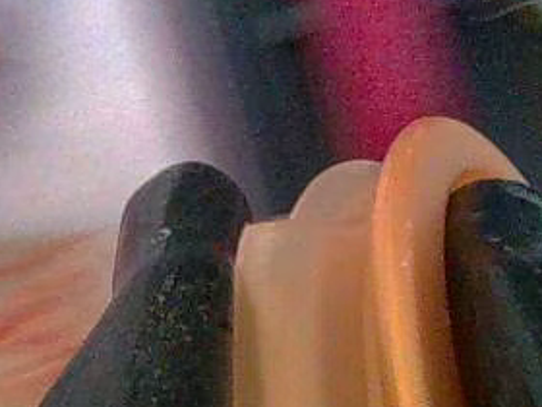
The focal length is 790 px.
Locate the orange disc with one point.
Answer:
(361,402)

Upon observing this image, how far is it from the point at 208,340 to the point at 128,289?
0.039 ft

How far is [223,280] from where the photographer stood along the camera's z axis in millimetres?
79

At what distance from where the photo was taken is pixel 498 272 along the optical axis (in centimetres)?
7.3

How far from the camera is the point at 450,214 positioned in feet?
0.295

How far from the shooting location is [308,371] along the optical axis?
0.080m

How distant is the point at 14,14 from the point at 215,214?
20.23 inches

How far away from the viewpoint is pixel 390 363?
0.242 feet

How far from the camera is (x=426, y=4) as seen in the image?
21.63 inches

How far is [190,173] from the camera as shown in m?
0.099

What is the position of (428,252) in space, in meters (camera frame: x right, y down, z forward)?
(0.017, 0.005, 0.084)

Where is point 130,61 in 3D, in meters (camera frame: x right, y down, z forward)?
(-0.106, -0.107, 0.591)

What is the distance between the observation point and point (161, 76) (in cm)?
59.4
